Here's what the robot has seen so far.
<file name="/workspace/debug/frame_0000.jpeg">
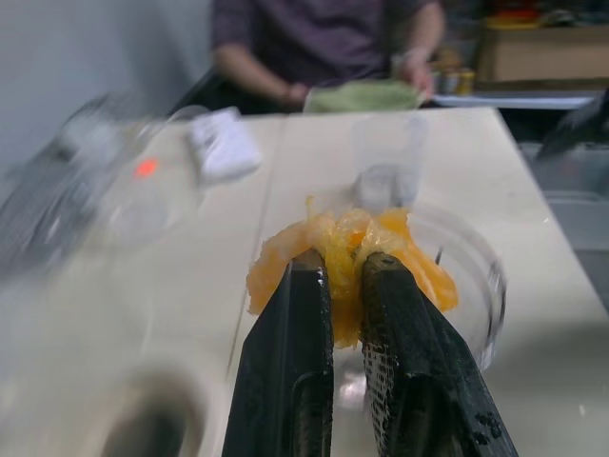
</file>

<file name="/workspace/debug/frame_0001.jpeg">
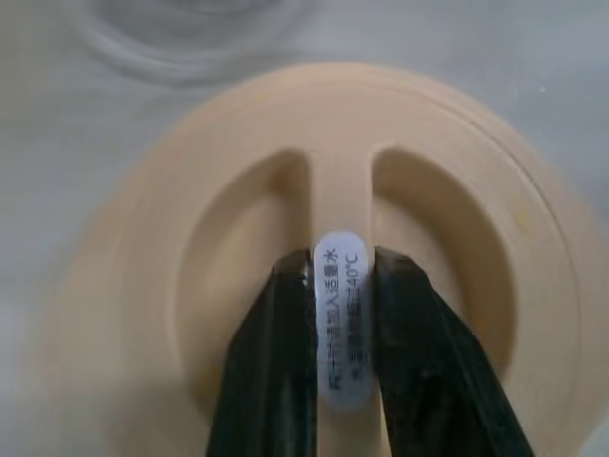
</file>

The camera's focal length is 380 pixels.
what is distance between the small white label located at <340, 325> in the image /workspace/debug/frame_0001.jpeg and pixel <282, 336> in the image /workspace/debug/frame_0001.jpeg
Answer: 2.0 cm
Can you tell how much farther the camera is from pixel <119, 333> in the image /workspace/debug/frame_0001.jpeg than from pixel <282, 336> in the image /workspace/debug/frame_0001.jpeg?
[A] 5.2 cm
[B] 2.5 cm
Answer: B
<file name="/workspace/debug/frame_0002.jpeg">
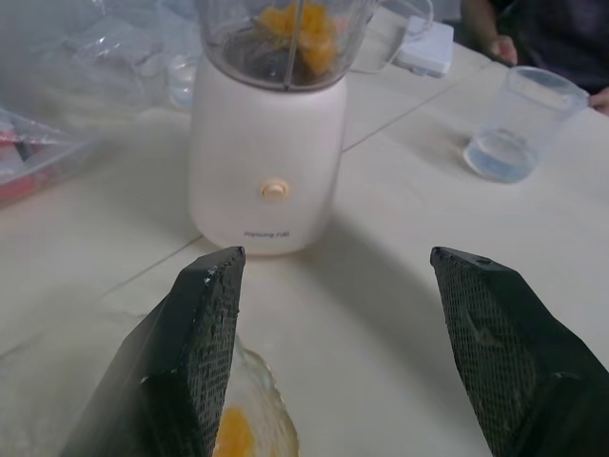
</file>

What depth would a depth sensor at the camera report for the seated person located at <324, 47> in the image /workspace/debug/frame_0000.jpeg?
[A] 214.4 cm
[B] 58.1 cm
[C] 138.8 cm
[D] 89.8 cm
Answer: D
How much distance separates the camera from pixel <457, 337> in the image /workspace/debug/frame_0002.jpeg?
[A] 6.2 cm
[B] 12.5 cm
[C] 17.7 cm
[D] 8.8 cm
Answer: D
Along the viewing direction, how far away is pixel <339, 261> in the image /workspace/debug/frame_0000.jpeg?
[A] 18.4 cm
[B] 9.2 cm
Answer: B
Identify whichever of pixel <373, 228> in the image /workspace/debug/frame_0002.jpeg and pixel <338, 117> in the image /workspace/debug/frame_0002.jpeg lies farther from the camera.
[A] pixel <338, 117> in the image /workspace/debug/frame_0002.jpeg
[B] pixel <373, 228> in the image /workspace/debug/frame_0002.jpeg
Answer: B
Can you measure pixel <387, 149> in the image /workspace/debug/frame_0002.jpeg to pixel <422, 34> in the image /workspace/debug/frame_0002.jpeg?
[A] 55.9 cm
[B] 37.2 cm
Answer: B
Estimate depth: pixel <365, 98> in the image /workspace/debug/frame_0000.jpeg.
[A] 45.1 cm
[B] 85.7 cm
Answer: B
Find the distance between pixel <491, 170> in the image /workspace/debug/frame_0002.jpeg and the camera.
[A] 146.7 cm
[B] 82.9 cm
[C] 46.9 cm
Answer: C
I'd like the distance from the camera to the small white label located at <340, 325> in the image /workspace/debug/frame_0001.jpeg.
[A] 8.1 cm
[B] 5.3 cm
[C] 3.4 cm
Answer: A
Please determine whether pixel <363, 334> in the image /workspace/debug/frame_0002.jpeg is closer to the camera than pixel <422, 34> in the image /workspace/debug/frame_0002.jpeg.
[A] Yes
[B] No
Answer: A
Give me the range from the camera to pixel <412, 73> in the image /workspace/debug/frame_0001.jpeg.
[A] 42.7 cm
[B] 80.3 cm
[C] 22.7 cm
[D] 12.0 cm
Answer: D
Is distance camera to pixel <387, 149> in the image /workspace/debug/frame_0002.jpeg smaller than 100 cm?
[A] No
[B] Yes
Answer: B
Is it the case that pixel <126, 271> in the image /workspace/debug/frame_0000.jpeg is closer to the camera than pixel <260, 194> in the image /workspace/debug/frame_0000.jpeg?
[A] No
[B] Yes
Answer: B
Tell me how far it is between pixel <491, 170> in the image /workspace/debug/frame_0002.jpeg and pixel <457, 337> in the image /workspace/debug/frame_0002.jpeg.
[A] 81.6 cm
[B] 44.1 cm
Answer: B
